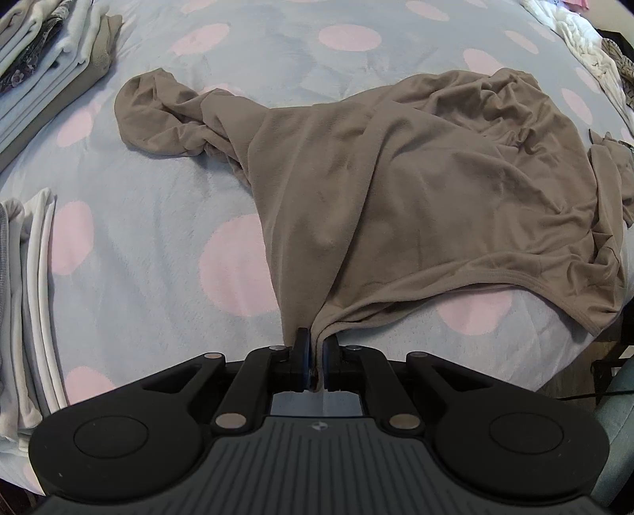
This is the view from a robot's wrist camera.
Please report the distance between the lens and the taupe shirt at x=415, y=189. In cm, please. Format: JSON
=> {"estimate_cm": 17.4}
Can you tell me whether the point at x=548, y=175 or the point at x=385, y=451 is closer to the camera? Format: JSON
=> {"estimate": "point at x=385, y=451"}
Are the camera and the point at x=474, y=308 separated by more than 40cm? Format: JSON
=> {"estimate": false}
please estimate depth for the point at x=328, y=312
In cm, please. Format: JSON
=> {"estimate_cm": 16.9}
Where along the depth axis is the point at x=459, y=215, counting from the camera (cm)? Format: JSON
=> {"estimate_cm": 18.4}
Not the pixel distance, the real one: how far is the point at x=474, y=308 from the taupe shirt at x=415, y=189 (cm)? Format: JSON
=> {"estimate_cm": 9.7}
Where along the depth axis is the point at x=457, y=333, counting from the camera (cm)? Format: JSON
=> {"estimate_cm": 19.0}
